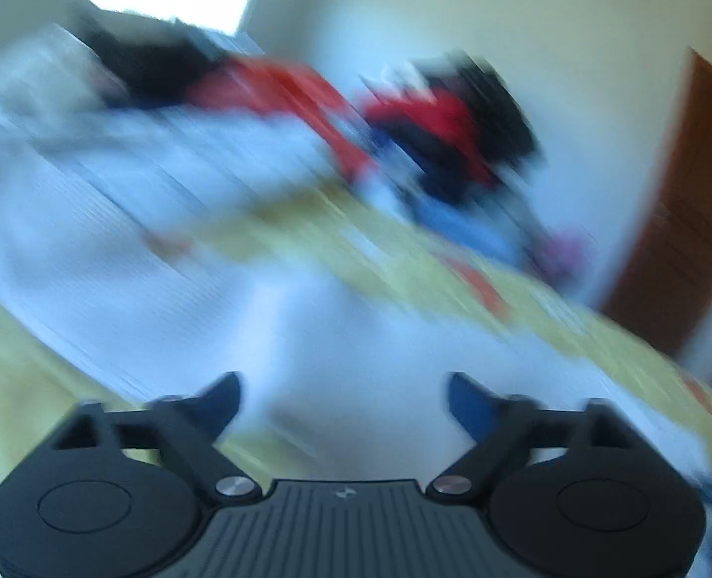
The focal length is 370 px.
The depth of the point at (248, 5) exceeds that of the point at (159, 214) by 1.48m.
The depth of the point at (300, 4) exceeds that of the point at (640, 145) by 0.49m.
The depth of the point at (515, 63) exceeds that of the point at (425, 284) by 1.35m.
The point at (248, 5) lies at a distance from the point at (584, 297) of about 2.83m.
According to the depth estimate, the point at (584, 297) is 2.02m from the camera.
